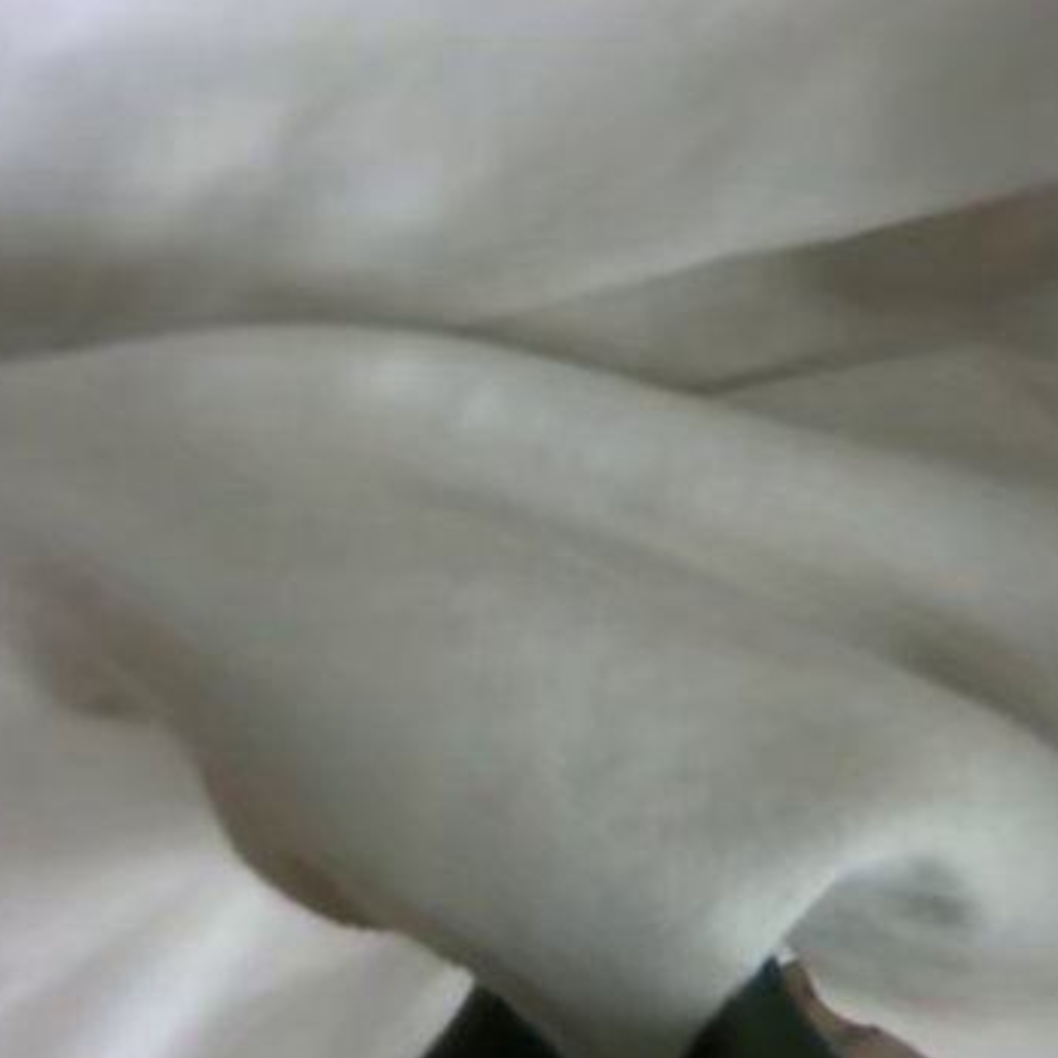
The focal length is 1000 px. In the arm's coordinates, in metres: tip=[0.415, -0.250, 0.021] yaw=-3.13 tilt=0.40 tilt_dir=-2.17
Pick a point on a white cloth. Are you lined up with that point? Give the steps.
White cloth: pixel (640, 582)
Where the gripper would land: (575, 755)
Offset right in the image ≈ 0.007 m
Offset up in the image ≈ 0.022 m
Image right, in the arm's axes = (cos(yaw), sin(yaw)) = (cos(-3.13), sin(-3.13)) = (-1.000, -0.012)
Image up, in the arm's axes = (-sin(yaw), cos(yaw)) = (0.012, -1.000)
Move = offset right × image right + offset up × image up = 0.007 × (-1.000, -0.012) + 0.022 × (0.012, -1.000) = (-0.007, -0.022) m
Target = tip + move = (0.415, -0.250) + (-0.007, -0.022) = (0.408, -0.272) m
Length of the move = √((-0.007)² + (-0.022)²) = 0.023 m
Lined up (within 0.02 m)? 0.023 ≥ 0.02, so no
